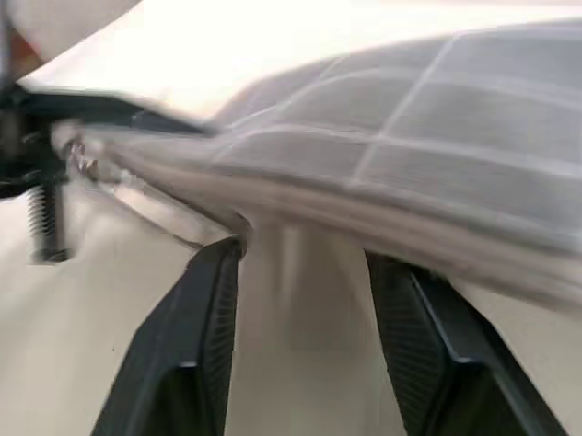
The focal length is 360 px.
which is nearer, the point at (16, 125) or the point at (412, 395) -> point at (412, 395)
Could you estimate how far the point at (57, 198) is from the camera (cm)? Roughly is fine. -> 14
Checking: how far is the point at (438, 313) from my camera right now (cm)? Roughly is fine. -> 6
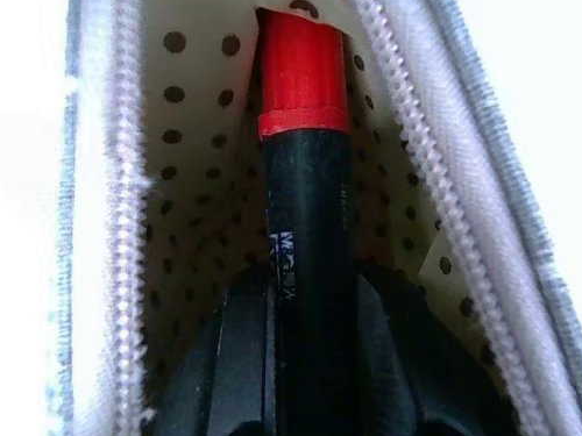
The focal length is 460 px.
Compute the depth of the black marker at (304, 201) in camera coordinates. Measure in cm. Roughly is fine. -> 8
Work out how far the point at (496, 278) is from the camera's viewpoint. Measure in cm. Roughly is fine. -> 5
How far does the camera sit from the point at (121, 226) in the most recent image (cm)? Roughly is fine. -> 6
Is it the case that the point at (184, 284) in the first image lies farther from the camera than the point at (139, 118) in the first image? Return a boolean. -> false
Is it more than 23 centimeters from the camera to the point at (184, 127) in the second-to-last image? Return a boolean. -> false
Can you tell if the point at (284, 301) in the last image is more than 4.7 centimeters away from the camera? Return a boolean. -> true
